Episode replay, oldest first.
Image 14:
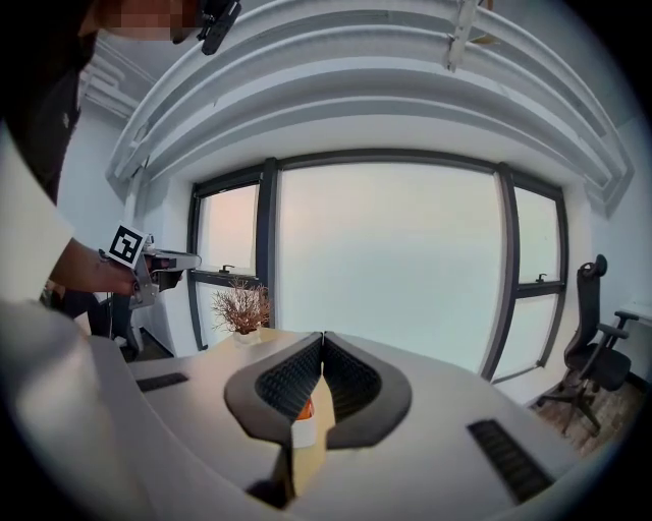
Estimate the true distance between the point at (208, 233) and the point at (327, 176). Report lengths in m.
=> 1.151 m
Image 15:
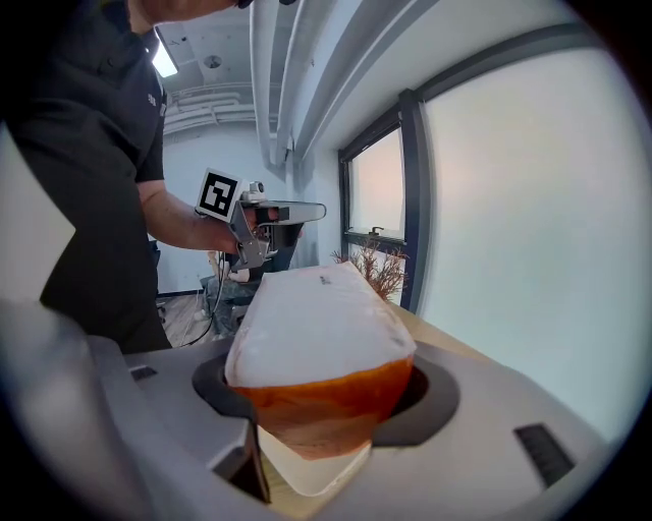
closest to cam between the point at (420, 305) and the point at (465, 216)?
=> the point at (465, 216)
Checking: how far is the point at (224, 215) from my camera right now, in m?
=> 0.181 m
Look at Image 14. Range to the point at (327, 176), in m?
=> 0.933 m
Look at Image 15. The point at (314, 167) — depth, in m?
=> 1.353 m
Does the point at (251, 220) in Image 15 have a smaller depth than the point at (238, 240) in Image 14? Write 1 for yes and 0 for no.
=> 1
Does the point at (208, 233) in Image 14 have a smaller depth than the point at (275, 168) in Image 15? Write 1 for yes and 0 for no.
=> 1
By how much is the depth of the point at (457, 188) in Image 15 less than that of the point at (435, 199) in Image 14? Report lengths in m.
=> 0.264 m
